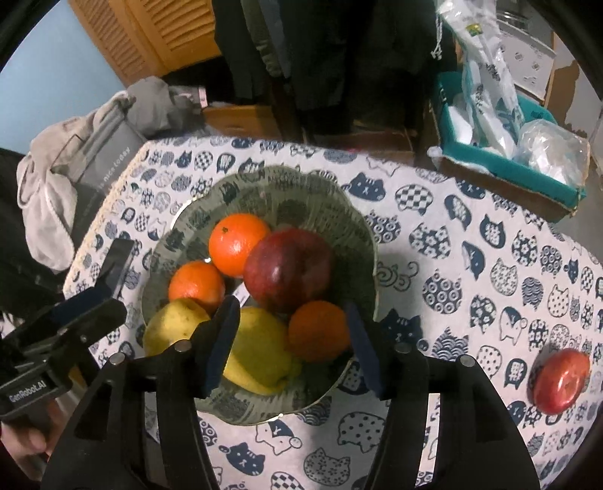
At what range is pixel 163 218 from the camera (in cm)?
33.0

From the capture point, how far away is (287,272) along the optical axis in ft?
0.546

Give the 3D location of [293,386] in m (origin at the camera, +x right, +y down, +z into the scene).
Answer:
(0.001, 0.110, 0.155)

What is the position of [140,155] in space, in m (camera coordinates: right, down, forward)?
(-0.336, -0.196, 0.412)

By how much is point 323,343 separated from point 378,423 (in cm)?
9.0

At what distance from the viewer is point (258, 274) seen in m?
0.171

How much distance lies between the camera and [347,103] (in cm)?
52.5

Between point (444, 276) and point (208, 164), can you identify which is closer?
point (444, 276)

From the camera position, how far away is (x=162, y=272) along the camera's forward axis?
0.248 metres

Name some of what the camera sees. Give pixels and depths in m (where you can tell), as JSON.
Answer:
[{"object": "bowl", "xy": [361, 234], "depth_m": 0.186}, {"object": "orange", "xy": [319, 330], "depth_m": 0.143}, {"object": "teal box", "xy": [528, 166]}, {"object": "pale towel", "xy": [49, 188]}]

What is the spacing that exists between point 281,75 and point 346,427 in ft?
1.914

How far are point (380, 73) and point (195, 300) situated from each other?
516mm

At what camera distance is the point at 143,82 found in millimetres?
527

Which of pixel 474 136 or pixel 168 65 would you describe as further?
pixel 168 65

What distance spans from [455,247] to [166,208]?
389mm

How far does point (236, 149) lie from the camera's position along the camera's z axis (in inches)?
12.29

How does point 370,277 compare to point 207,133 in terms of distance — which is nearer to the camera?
point 370,277

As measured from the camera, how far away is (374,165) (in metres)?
0.238
